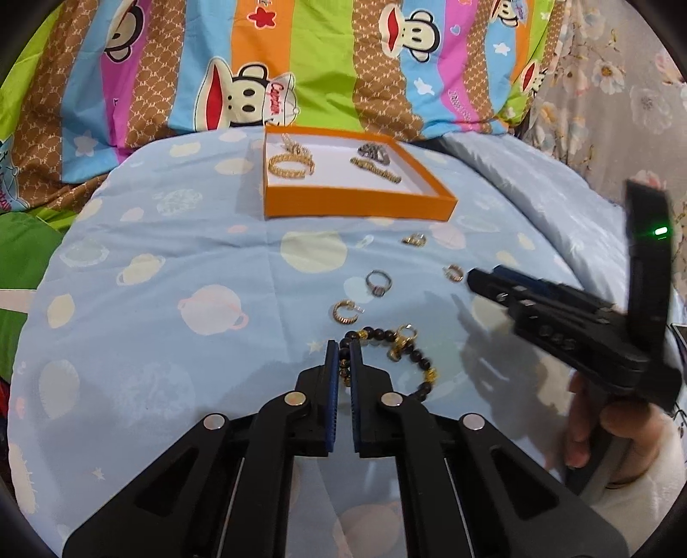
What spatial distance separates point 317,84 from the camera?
45.1 cm

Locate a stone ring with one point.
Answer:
[379, 283]

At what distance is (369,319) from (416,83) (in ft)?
2.163

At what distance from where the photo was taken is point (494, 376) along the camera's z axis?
0.165 meters

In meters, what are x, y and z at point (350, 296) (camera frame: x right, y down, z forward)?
(0.005, 0.013, 0.192)

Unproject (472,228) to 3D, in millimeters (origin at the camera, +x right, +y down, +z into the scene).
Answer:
(161, -63, 299)

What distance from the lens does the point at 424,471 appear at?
0.043 meters

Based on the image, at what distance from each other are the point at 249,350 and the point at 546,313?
16.6cm

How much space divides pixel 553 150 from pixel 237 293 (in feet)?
4.644

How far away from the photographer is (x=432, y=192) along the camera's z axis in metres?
0.312

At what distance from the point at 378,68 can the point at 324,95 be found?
0.159 metres

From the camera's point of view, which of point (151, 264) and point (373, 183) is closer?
point (151, 264)

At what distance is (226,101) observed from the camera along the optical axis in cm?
38.6

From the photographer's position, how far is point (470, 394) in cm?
15.3

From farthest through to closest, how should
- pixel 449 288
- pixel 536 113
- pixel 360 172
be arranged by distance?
pixel 536 113, pixel 360 172, pixel 449 288

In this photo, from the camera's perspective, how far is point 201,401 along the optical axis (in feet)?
0.395

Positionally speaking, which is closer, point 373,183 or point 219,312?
point 219,312

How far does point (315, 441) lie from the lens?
59 millimetres

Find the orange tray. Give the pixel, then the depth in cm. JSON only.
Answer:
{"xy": [357, 204], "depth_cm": 24.5}
